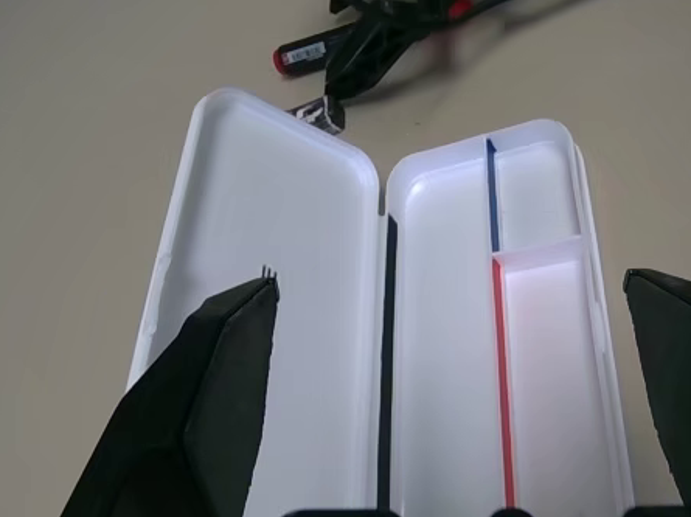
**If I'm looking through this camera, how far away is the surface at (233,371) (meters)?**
0.099 meters

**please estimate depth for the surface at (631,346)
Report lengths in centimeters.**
20.8 centimeters

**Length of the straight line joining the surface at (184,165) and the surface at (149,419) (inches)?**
6.3 inches

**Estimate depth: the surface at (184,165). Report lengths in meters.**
0.230 meters

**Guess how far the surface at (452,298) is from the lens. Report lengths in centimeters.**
24.6 centimeters

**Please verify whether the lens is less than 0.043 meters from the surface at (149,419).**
no

